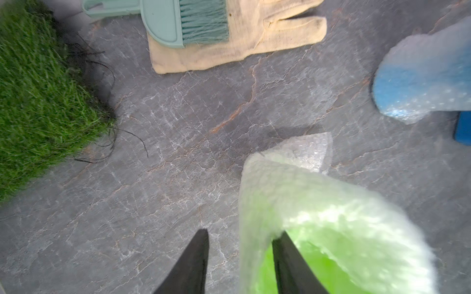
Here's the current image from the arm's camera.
Q: Must the jaws be moved left so they line up with the pale glove? Yes or no?
A: no
Q: What distance is the pale glove from the camera at in inches? Round it.
A: 9 inches
Q: End effector frame, image vertical: up or down toward the pale glove?
A: up
